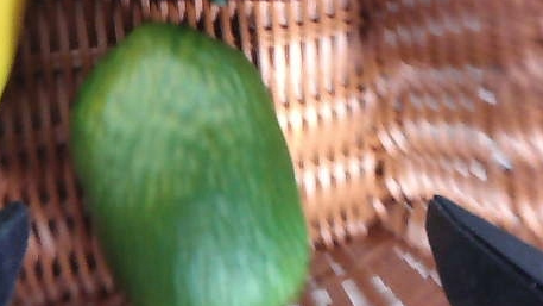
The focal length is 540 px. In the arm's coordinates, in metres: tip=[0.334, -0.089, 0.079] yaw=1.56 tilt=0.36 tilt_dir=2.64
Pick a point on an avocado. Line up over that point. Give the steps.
Avocado: pixel (191, 183)
Spot straight below the gripper: (234, 214)
Error right in the image: about -0.009 m
Error up in the image: about 0.008 m
Image right, in the arm's axes = (cos(yaw), sin(yaw)) = (cos(1.56), sin(1.56)) = (0.011, 1.000)
Image up, in the arm's axes = (-sin(yaw), cos(yaw)) = (-1.000, 0.011)
Move = error right * image right + error up * image up = -0.009 * (0.011, 1.000) + 0.008 * (-1.000, 0.011) = (-0.008, -0.009) m
Target = tip + move = (0.334, -0.089) + (-0.008, -0.009) = (0.326, -0.098) m
Length of the move = sqrt((-0.008)^2 + (-0.009)^2) = 0.012 m
Lined up to begin with (within 0.02 m)? 0.012 < 0.02, so yes
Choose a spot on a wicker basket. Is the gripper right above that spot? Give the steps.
Wicker basket: pixel (459, 36)
Spot straight below the gripper: (234, 214)
Error right in the image: about 0.067 m
Error up in the image: about 0.041 m
Image right, in the arm's axes = (cos(yaw), sin(yaw)) = (cos(1.56), sin(1.56)) = (0.011, 1.000)
Image up, in the arm's axes = (-sin(yaw), cos(yaw)) = (-1.000, 0.011)
Move = error right * image right + error up * image up = 0.067 * (0.011, 1.000) + 0.041 * (-1.000, 0.011) = (-0.040, 0.067) m
Target = tip + move = (0.334, -0.089) + (-0.040, 0.067) = (0.294, -0.022) m
Length of the move = sqrt((-0.040)^2 + 0.067^2) = 0.078 m
Lined up (within 0.02 m)? 0.078 >= 0.02, so no
